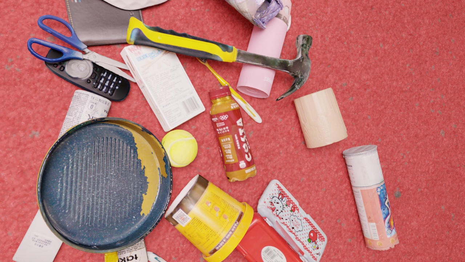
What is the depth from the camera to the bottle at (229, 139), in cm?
62.2
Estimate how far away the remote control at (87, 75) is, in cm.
55.7
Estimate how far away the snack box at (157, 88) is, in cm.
58.8
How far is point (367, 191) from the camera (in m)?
0.683
